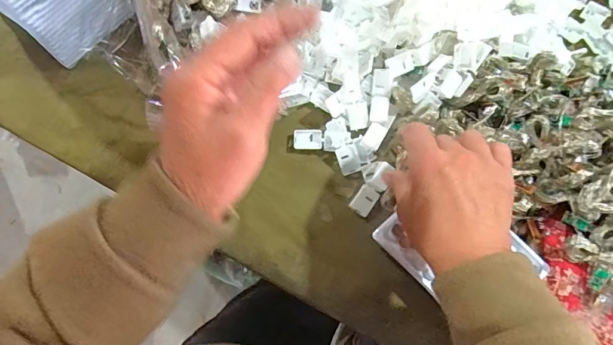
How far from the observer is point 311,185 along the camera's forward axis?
1.266 feet

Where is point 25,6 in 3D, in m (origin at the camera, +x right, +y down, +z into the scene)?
(-0.229, -0.135, 0.326)

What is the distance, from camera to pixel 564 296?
348 mm

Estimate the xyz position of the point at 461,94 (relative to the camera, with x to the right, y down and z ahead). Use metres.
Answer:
(0.151, -0.077, 0.389)

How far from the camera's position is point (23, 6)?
1.066 feet

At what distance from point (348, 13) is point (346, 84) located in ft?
0.251

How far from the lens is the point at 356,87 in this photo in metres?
0.395

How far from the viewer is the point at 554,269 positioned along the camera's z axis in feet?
1.153

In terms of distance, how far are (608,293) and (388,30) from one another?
0.999ft

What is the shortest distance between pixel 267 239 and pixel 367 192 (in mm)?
104

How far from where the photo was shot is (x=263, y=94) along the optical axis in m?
0.212

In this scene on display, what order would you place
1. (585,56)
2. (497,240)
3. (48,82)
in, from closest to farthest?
(497,240), (48,82), (585,56)

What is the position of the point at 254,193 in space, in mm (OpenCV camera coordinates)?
(-49, 19, 375)

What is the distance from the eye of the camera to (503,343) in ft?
0.738

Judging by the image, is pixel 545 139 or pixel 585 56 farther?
pixel 585 56

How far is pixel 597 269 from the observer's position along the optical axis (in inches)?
13.67

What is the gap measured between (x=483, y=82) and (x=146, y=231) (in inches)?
12.91

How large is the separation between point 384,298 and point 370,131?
15.6 cm

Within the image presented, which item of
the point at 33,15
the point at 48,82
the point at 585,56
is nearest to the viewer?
the point at 33,15

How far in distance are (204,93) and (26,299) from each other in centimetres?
15.4

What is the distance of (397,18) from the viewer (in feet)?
1.267

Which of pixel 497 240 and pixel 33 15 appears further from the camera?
pixel 33 15

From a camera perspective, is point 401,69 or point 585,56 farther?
point 585,56
